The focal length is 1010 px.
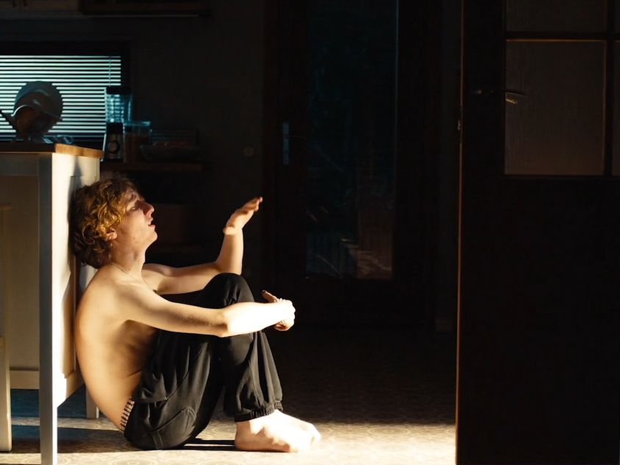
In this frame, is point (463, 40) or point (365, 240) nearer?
point (463, 40)

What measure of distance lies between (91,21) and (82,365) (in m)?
3.30

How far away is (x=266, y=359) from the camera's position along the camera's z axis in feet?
10.0

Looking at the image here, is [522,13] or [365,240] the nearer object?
[522,13]

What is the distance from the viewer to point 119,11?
561 centimetres

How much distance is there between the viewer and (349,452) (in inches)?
120

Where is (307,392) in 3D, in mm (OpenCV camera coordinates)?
(-9, 635, 4010)

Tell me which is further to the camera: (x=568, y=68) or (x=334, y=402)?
(x=334, y=402)

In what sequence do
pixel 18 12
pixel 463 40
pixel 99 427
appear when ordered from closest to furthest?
pixel 463 40
pixel 99 427
pixel 18 12

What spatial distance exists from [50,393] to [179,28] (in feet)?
11.2

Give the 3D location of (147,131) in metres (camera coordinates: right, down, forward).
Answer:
(-0.93, -0.58, 5.82)

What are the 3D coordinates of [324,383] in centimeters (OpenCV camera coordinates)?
(6, 63, 421)

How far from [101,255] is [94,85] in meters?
3.12

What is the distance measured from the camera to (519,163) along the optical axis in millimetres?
2911

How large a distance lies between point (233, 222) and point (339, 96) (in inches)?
106

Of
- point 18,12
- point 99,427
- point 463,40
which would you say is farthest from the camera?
point 18,12

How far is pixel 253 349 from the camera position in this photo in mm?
3014

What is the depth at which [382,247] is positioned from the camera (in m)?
5.87

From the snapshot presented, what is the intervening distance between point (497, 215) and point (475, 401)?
0.53m

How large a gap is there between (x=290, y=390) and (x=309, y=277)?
73.7 inches

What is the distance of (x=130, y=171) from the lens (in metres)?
5.65

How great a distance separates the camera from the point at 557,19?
294 centimetres

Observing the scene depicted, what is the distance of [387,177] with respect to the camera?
5846 mm
